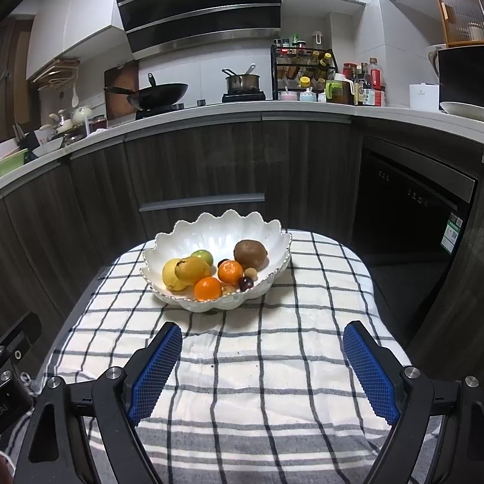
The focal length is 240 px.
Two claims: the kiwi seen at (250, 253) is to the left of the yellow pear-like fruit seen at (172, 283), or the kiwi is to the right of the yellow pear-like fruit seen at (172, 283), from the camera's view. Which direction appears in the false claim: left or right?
left

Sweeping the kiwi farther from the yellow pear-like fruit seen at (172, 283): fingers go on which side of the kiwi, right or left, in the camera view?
left

